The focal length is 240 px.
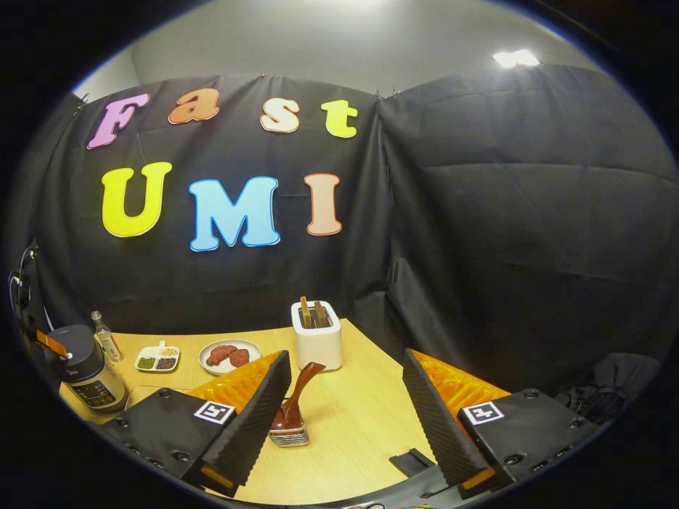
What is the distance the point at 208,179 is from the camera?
793 mm

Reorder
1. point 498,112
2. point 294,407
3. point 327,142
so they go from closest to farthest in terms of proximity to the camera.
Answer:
point 294,407 < point 498,112 < point 327,142

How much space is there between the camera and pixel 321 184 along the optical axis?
1040 millimetres

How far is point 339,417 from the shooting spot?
15.53 inches

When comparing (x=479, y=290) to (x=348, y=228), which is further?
(x=348, y=228)

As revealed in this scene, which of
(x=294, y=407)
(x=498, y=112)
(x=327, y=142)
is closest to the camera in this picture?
(x=294, y=407)

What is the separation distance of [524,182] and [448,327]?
0.737m

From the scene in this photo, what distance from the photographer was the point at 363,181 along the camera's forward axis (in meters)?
1.134

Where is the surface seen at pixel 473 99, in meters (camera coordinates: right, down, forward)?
(0.600, -0.812, 0.696)

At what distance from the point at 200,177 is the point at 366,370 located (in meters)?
0.988

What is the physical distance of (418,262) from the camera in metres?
1.037

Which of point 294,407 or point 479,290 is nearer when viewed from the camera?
point 294,407

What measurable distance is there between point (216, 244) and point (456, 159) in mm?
1069

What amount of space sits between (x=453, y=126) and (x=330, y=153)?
62.4 centimetres

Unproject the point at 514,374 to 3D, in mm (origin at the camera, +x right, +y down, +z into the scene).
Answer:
(658, 516, 574)

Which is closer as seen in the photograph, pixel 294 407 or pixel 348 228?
pixel 294 407

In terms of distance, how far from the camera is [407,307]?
1022 mm

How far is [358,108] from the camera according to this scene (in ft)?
3.741

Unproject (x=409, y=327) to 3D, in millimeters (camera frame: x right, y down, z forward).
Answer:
(320, 383, 988)

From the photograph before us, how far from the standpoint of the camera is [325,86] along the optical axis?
3.400 ft

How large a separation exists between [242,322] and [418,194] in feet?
3.388

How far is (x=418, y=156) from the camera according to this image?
1.007m

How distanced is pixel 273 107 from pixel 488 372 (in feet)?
5.479
